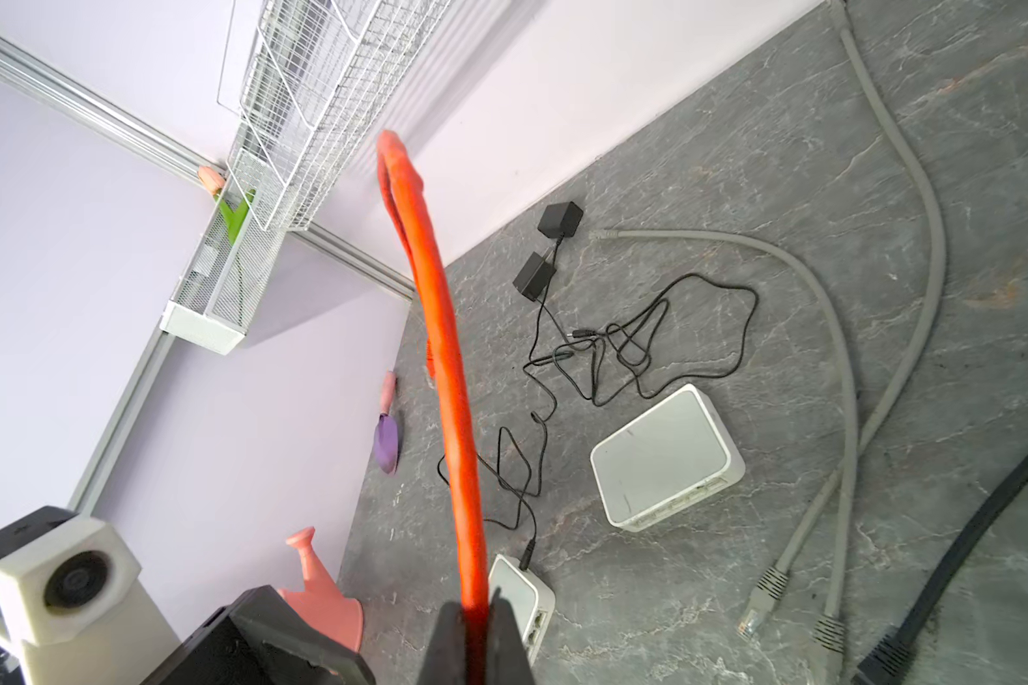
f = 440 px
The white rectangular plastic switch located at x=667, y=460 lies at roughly 13 in from the camera.
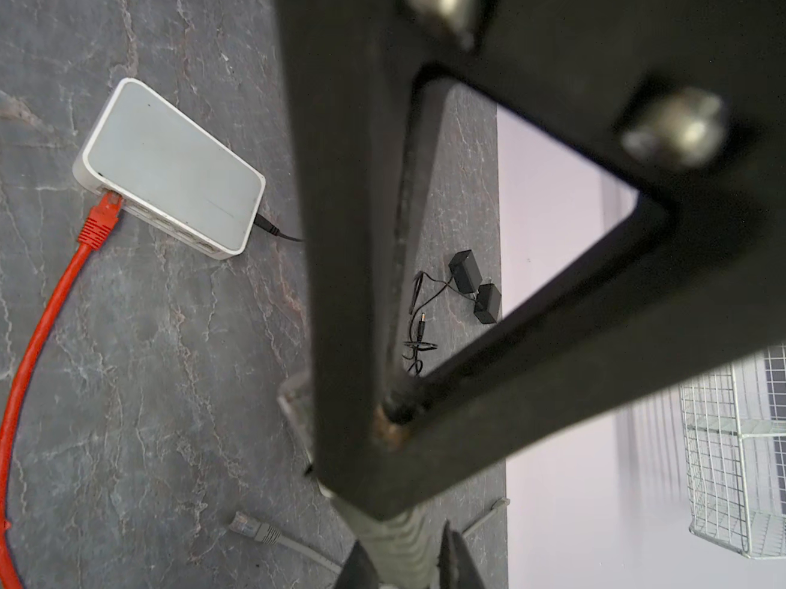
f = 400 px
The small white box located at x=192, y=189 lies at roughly 11 in from the camera.
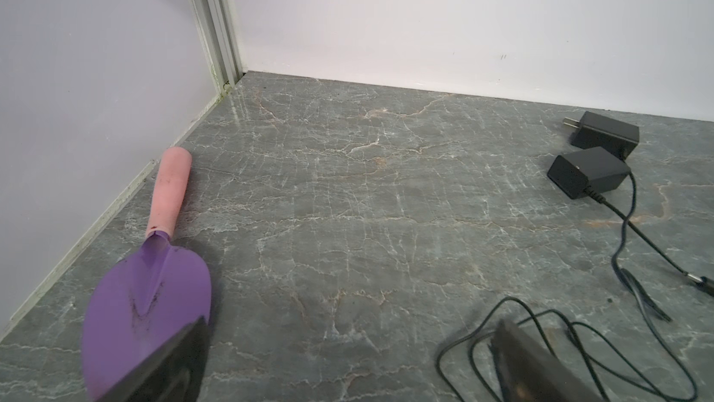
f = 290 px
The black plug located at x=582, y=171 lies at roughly 10 in from the camera.
